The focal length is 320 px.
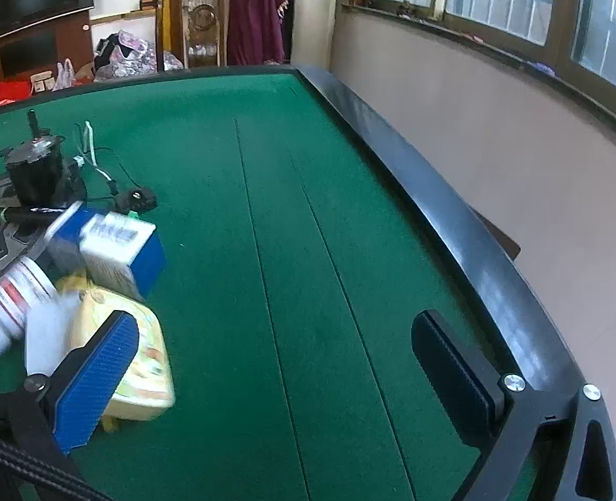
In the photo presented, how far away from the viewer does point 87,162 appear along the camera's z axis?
26.7 cm

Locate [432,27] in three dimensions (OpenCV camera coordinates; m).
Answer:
(0.483, -0.795, 0.923)

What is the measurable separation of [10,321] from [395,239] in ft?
0.832

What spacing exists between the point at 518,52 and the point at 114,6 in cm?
200.7

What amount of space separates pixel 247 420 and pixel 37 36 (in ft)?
7.522

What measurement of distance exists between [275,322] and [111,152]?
0.258m

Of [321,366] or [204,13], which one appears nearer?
[321,366]

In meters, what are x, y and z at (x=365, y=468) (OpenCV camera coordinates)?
(0.028, 0.098, 0.121)

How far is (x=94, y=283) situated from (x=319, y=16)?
1.704m

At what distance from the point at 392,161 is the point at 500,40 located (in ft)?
2.888

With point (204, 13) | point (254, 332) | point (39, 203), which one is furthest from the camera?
point (204, 13)

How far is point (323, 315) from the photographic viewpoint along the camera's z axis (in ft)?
0.589

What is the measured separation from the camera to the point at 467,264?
204 millimetres

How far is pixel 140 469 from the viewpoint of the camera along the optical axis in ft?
0.353

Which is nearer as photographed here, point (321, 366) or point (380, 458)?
point (380, 458)

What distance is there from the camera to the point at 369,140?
323 mm

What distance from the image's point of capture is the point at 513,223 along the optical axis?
82.2cm

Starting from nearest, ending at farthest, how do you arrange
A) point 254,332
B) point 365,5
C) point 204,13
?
point 254,332 → point 204,13 → point 365,5

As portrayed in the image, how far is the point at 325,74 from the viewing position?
508 mm

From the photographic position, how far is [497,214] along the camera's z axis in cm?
87.5

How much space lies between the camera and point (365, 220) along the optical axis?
24.2cm

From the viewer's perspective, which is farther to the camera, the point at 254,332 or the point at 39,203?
the point at 39,203

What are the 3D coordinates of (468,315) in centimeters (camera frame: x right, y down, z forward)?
(10.2, 4.2, 18.5)
